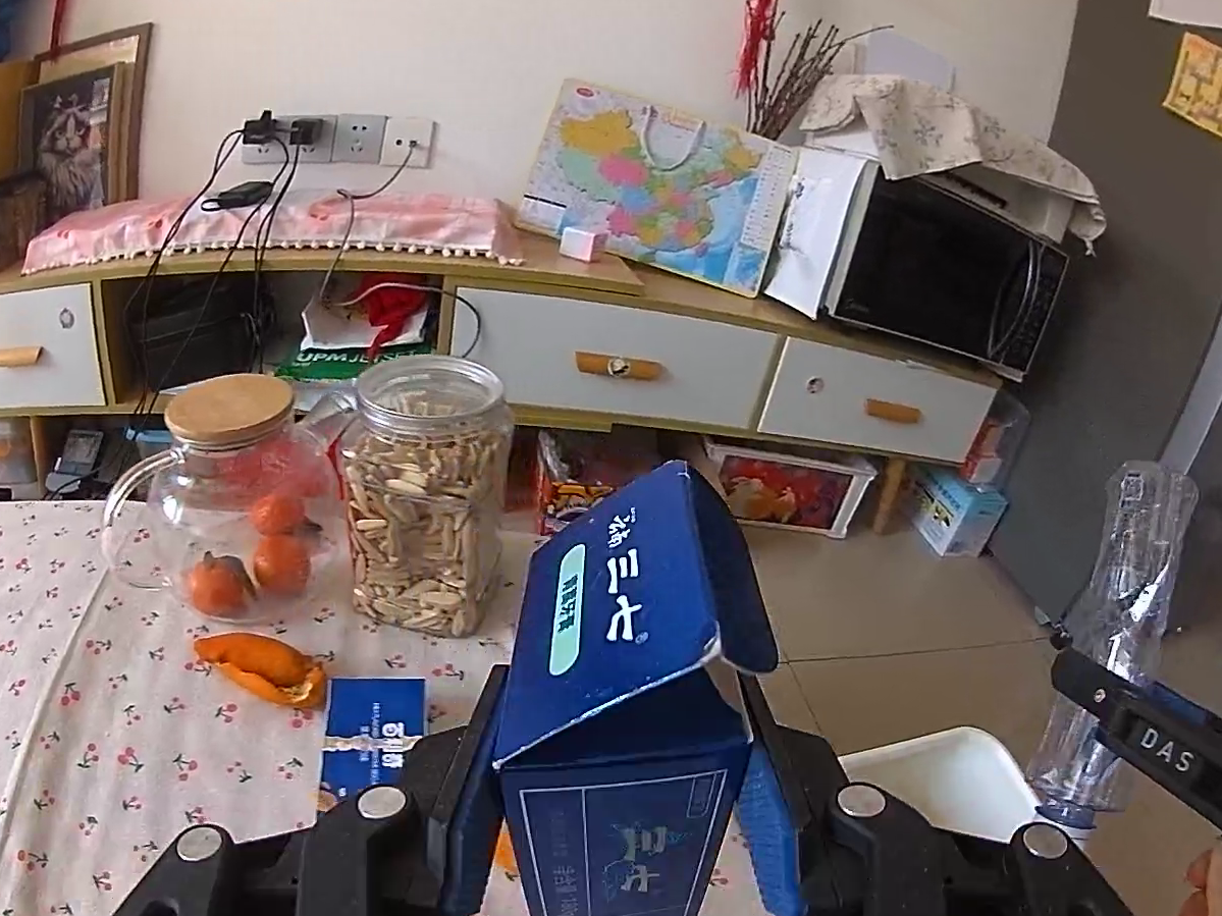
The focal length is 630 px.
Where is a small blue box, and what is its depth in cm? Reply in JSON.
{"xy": [621, 754], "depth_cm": 8.8}
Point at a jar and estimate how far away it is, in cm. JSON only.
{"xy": [428, 441], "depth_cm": 31.3}
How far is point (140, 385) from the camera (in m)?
0.747
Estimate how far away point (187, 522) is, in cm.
31.1
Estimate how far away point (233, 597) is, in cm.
34.1
